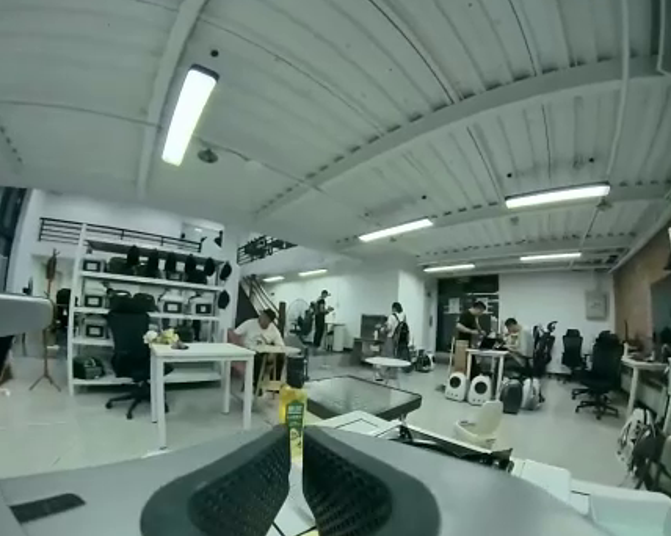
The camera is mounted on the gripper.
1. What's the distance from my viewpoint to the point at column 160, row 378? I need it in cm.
131.9 cm
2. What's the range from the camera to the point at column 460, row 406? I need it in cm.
287.4 cm
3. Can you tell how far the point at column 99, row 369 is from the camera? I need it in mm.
1846 mm
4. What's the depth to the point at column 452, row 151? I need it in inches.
100.5 in
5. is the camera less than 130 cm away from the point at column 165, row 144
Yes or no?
no
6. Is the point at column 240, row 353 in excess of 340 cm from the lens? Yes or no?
no
